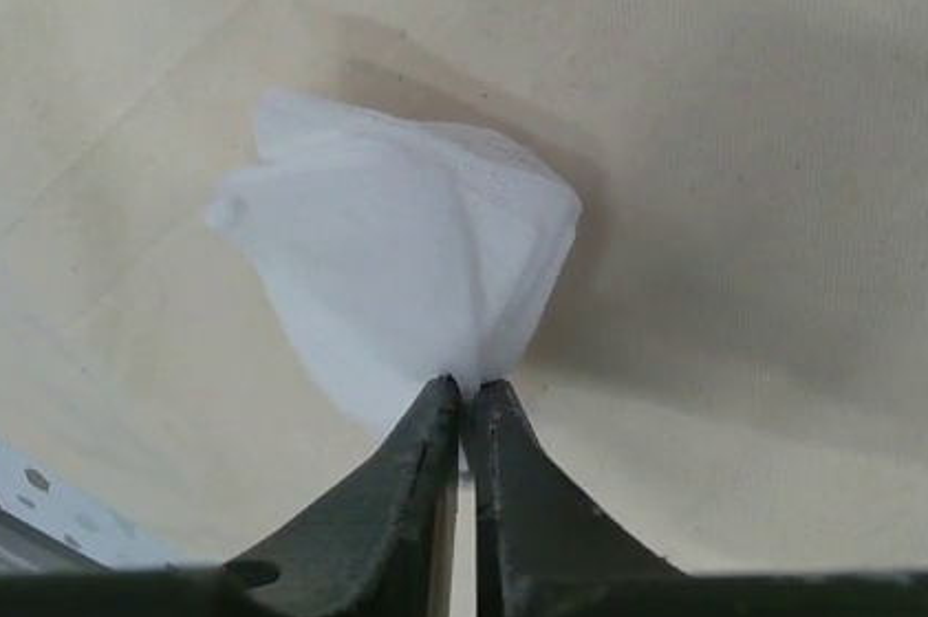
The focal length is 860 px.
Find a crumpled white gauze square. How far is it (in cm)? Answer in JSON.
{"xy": [406, 265], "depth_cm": 13.9}
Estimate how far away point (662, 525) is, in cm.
17.1
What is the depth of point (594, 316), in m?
0.146
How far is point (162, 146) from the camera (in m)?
0.169
